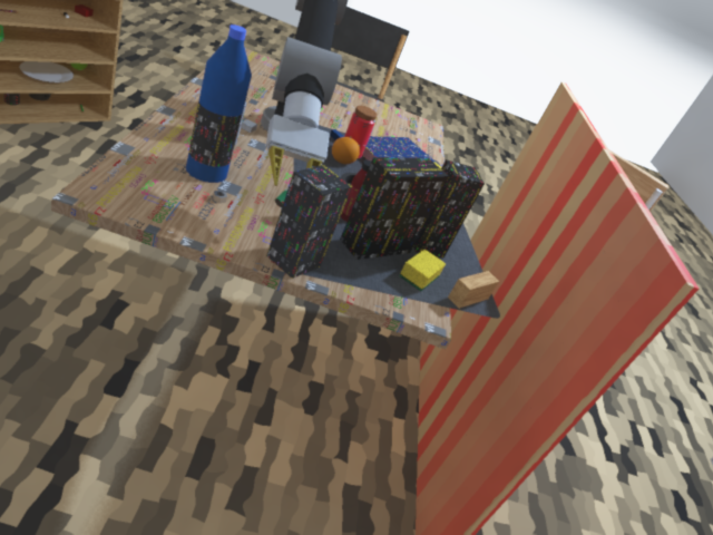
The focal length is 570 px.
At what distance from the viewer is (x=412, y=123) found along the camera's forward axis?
6.266ft

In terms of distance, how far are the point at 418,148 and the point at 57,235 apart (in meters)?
1.430

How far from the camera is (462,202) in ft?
3.953

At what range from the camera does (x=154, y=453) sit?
64.46 inches

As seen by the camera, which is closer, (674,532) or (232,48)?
(232,48)

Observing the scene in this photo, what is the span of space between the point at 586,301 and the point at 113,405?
53.23 inches

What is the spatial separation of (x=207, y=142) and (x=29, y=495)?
1.016m

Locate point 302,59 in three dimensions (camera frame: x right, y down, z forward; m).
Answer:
(-0.105, -0.404, 1.115)

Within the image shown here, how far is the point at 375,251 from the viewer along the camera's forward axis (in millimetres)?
1186

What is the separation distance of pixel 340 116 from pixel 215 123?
2.223 feet

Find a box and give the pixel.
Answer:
(450,208)

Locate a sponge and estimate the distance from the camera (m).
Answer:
(422, 270), 1.154 m

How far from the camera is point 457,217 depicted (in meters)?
1.229

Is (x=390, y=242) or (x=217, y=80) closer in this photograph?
(x=217, y=80)

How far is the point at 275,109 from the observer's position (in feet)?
4.889

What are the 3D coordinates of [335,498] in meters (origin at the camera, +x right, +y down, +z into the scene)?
(-0.062, 0.694, 1.724)

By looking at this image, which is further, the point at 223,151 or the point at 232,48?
the point at 223,151

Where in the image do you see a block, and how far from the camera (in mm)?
[472,289], 1139 mm

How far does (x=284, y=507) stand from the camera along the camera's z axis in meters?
1.646

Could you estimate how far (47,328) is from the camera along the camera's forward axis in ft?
6.037
